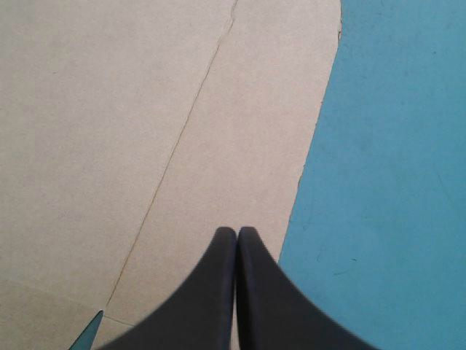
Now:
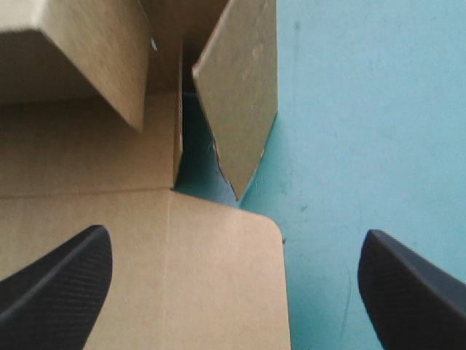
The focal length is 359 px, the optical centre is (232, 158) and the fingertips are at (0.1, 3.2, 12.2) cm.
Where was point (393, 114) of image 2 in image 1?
[372, 127]
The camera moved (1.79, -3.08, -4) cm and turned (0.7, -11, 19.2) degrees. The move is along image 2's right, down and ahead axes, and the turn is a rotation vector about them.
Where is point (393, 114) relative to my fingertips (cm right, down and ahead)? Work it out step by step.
Same point in image 1: (372, 127)
Lens distortion: small
With the camera's turn undone = (372, 127) rotated by (-0.7, 11, -19.2) degrees = (437, 68)
Parallax in y = 68 - 114 = -46 px
Pixels from centre = 68 - 158 = -90 px
Depth = (focal length * move down - pixels from centre * move ahead) / parallax = (359 * (-3.08) - (-90) * (-4)) / (-46) = (-1105.72 - 360) / (-46) = -1465.72 / (-46) = 31.9 cm
Right of the camera = (x - centre x) * depth / focal length = (393 - 232) * 31.9 / 359 = 14.3 cm
Down from the camera = (y - centre y) * depth / focal length = (114 - 158) * 31.9 / 359 = -3.9 cm
Offset = (right, down, depth) - fingertips = (14.3, -3.9, 31.9) - (0.1, 3.2, 12.2) = (14.2, -7.1, 19.7) cm
Is that point where the fingertips would close? no
